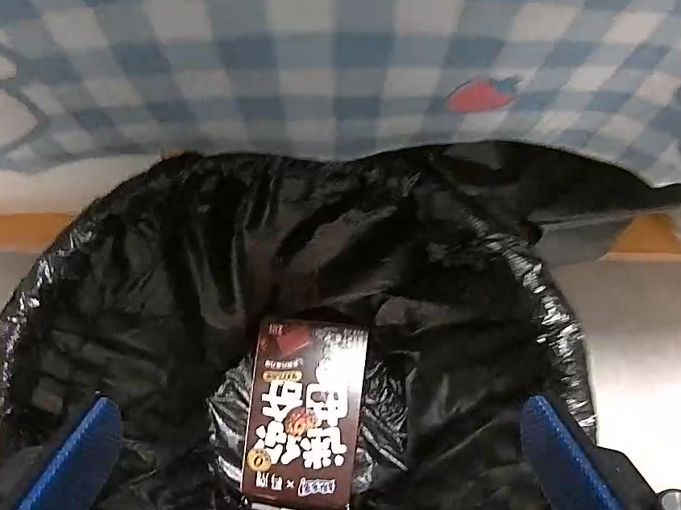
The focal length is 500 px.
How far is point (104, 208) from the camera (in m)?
0.220
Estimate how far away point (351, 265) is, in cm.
28.2
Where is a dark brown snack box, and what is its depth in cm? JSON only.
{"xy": [306, 389], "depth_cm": 39.4}
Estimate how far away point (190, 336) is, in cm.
33.9
